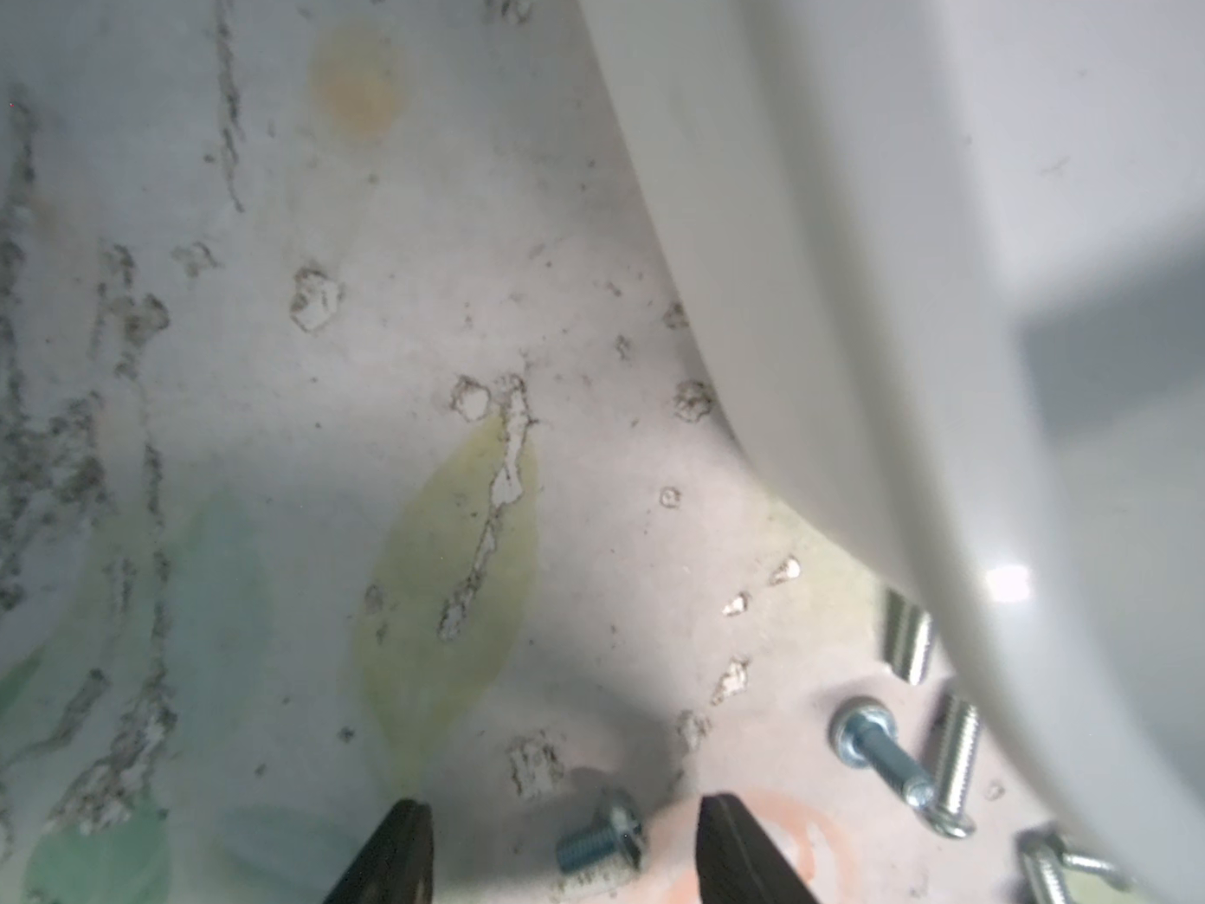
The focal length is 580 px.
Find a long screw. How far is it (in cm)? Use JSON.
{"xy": [865, 726], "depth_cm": 10.4}
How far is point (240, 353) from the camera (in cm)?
8.3
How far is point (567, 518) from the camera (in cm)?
9.2
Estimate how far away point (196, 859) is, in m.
0.097
